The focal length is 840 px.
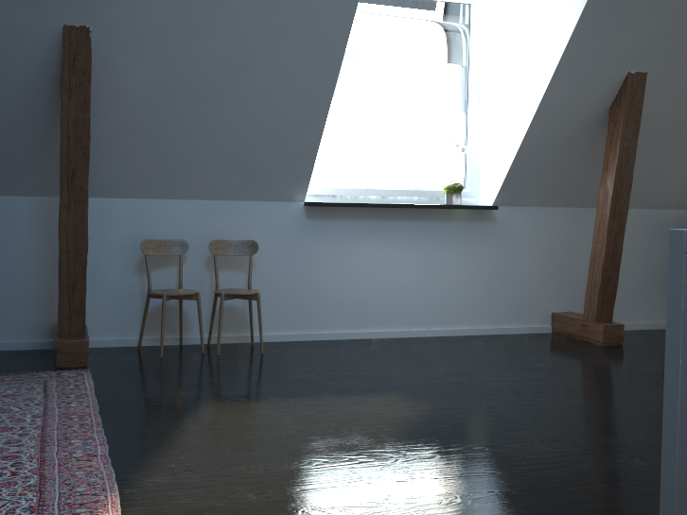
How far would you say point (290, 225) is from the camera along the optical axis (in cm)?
568

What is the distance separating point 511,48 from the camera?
5.91m

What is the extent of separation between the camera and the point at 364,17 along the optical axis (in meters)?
11.7

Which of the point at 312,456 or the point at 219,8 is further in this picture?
the point at 219,8

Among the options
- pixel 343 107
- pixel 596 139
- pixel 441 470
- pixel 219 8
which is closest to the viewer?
pixel 441 470

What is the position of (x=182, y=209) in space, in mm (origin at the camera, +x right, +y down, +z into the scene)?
(-1051, -314, 5429)

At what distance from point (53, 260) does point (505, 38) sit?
3459 mm

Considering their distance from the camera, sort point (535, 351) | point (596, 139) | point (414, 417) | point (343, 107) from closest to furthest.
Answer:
point (414, 417), point (535, 351), point (596, 139), point (343, 107)

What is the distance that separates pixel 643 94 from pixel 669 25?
1.58 feet

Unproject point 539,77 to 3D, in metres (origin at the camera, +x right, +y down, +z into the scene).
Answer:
(1.30, -1.20, 5.58)

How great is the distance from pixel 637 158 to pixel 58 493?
4.89 metres

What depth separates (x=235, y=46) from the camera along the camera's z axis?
472 cm

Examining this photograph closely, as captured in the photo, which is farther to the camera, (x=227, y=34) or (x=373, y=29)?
(x=373, y=29)

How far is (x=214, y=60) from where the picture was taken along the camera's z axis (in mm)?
4750

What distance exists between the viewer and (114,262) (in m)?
5.31

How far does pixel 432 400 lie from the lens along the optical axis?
414 centimetres

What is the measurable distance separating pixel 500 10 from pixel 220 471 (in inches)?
169

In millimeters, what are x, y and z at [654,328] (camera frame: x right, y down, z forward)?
(2454, 558, 6729)

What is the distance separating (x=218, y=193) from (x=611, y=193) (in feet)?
8.72

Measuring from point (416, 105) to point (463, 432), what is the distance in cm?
1957

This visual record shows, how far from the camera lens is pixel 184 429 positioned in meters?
3.50

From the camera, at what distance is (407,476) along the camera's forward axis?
298 centimetres

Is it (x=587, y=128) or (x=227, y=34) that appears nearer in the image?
(x=227, y=34)
